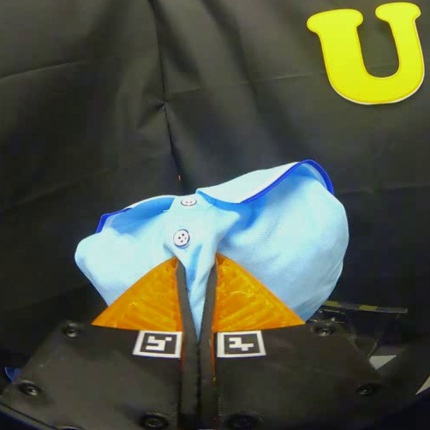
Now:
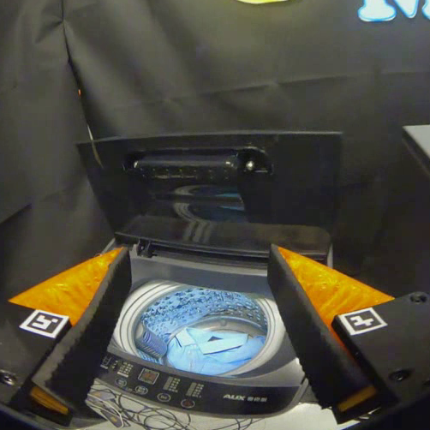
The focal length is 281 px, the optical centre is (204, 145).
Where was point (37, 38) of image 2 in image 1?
[139, 123]
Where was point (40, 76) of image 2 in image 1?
[142, 163]
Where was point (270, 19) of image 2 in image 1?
[378, 121]
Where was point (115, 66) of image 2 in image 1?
[218, 159]
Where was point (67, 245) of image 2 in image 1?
hidden
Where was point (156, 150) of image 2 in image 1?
hidden
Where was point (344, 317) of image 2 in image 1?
on the gripper
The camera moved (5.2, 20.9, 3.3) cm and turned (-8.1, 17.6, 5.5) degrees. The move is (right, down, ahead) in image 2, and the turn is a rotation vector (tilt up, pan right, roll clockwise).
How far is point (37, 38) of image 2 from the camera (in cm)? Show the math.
Match in image 1: (139, 123)
Lens distortion: too large to triangulate
Depth: about 66.6 cm
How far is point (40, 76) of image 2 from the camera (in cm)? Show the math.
Match in image 1: (142, 163)
Lens distortion: too large to triangulate
Depth: about 68.7 cm
